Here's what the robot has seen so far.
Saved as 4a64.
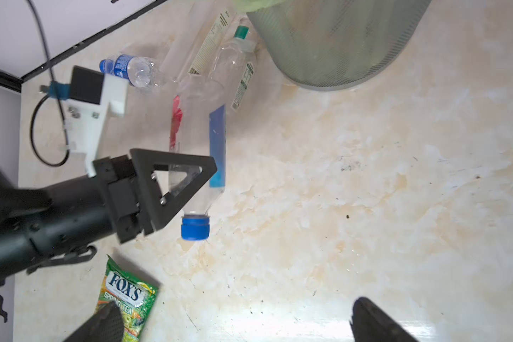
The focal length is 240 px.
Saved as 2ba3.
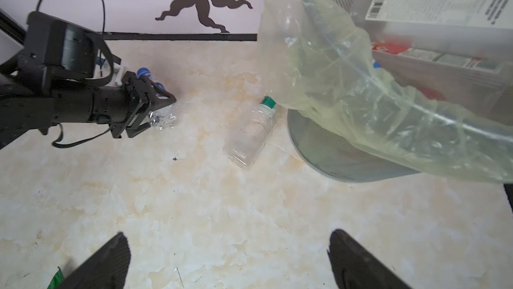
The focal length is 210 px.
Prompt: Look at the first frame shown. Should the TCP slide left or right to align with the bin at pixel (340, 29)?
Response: right

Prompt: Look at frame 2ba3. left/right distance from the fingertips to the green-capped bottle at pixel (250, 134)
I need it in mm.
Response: right: 48 mm

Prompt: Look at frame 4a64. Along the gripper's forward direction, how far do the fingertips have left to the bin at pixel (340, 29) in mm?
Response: 197 mm

